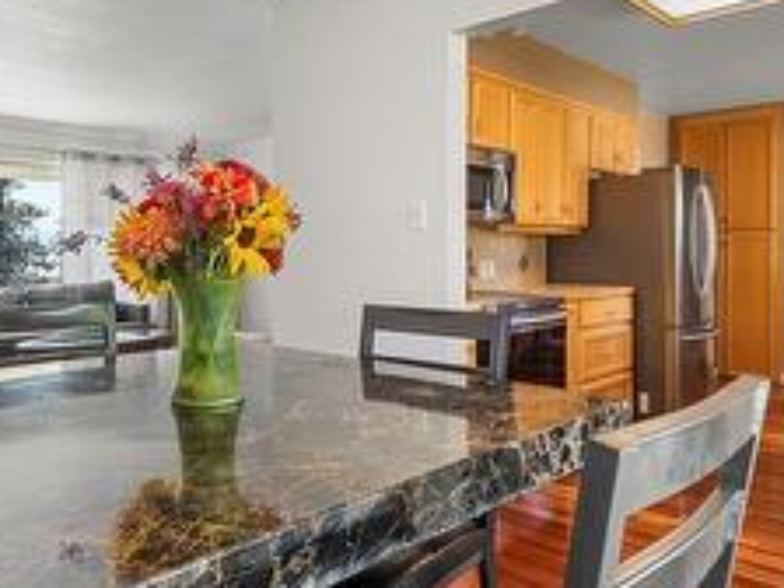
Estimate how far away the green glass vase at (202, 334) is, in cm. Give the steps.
Edge pixels: (208, 275), (206, 410)
Physical size ≈ 22.5 cm
Size in the image = √((208 − 206)² + (410 − 275)²) = 135 px
Focal length ≈ 730 px
Distance from the camera = focal length × physical size ÷ size in the image = 730 × 22.5 ÷ 135 = 121.7 cm
